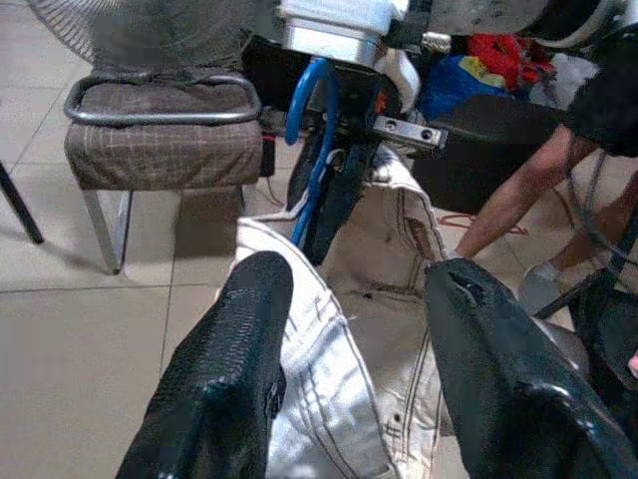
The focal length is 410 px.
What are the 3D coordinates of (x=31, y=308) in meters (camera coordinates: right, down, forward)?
(-0.677, 0.155, 0.930)

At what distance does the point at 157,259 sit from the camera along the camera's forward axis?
107.7 centimetres

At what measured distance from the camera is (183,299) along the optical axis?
1.01 m

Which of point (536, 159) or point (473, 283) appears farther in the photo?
point (536, 159)

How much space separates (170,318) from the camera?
3.168 ft

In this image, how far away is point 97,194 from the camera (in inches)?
34.30

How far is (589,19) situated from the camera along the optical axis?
27.4cm

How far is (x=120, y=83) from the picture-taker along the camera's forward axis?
949 millimetres

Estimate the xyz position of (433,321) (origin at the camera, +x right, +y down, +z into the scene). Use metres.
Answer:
(0.027, 0.019, 0.096)

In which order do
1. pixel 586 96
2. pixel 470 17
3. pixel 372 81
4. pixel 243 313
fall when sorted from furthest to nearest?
pixel 586 96, pixel 470 17, pixel 372 81, pixel 243 313

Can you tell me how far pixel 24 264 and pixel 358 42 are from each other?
1.15m

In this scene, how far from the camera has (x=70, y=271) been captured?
100.8 cm

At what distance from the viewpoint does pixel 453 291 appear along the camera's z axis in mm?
81

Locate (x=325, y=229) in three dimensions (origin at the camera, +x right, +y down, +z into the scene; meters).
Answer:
(0.002, -0.007, 0.208)

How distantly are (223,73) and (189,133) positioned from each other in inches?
10.60

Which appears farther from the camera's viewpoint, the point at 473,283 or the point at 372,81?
the point at 372,81

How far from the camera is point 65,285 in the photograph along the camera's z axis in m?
0.98

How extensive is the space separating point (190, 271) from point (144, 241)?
6.80 inches

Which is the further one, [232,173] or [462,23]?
[232,173]

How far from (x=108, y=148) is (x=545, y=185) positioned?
3.258 ft

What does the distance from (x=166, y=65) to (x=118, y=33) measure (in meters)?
0.12

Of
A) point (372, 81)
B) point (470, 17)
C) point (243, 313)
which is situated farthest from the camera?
point (470, 17)
